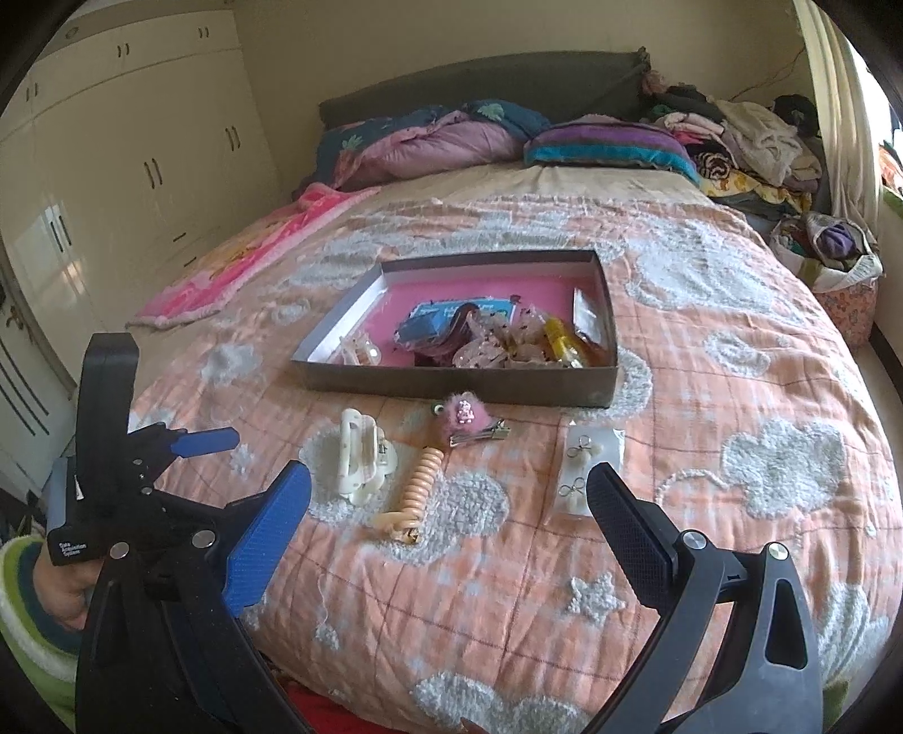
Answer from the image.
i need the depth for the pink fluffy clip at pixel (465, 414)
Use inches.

9.6 in

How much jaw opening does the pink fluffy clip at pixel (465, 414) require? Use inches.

1.3 in

